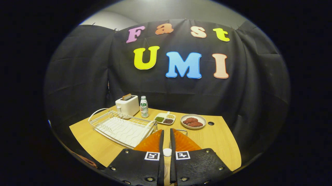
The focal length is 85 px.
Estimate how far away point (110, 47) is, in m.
0.79
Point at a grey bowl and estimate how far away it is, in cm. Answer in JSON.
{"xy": [193, 121], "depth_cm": 60.1}
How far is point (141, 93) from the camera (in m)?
0.90
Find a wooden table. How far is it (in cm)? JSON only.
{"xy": [220, 145], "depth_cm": 33.3}
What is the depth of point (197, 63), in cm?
72.1
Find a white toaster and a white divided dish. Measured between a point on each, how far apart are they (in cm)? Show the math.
White toaster: pixel (127, 105), depth: about 58.2 cm
White divided dish: pixel (165, 118), depth: about 63.6 cm
Offset across the image: about 30.2 cm
Depth offset = 63.6 - 58.2 = 5.4 cm
Straight-line distance = sqrt(offset across the image^2 + depth offset^2) = sqrt(30.2^2 + 5.4^2) = 30.7 cm
